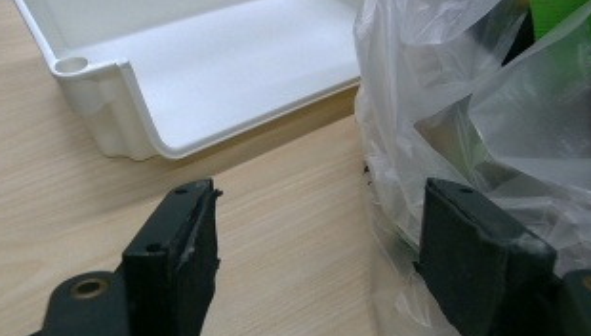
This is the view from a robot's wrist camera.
Is the spot at 267,128 at a shallower depth than the spot at 536,138? no
Compute the depth of the plastic bag at 532,130 in camera coordinates. Use cm. Leave out the unit. 13.9
Of the spot at 532,90 and the spot at 218,21, which lies nearer to the camera? spot at 532,90
Say how far the plastic bag at 532,130 is from the spot at 65,0. Use cm. Leave out the unit. 35.6
Of the spot at 65,0 and the spot at 174,251, which one is farther from the camera? spot at 65,0
What's the depth to the spot at 88,218? Use cm. Leave out the unit. 23.4
